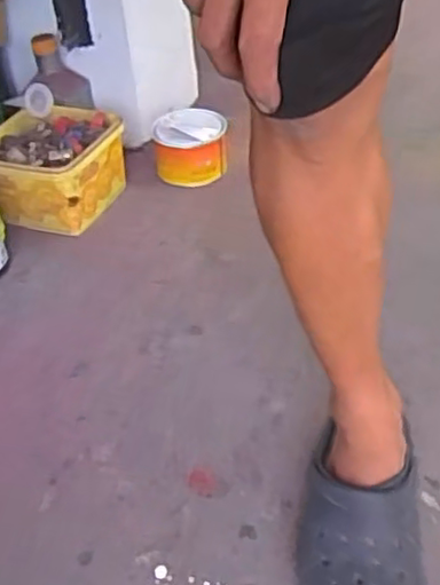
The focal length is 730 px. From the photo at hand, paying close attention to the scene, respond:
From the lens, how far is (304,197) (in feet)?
1.69

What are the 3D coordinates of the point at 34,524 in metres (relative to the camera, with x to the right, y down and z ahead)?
(-0.193, 0.243, 0.749)

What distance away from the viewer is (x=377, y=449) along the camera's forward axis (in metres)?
0.66

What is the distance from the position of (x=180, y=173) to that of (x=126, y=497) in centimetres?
61.3

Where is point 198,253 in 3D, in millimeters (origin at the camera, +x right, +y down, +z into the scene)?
(-32, -58, 1097)

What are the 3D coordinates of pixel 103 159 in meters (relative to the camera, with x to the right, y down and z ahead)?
(-0.180, -0.204, 1.133)

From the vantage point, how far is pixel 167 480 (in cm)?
78.3

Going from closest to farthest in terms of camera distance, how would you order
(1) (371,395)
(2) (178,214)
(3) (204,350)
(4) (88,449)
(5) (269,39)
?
1. (5) (269,39)
2. (1) (371,395)
3. (4) (88,449)
4. (3) (204,350)
5. (2) (178,214)

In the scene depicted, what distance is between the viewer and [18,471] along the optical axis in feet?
2.64

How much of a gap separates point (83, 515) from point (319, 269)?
0.39 metres

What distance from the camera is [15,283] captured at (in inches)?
41.36

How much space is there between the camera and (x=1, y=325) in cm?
99.6

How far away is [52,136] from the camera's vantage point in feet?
3.66

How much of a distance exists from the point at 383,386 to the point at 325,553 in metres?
0.16

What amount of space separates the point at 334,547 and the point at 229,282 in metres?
0.45

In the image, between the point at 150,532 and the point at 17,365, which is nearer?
the point at 150,532

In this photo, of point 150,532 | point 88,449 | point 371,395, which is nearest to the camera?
point 371,395

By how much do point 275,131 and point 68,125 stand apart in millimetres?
709

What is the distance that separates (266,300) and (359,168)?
0.46 metres

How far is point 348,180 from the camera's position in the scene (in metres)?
0.53

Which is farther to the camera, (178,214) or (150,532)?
(178,214)

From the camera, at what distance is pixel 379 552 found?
648 millimetres

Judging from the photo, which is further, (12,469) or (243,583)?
(12,469)
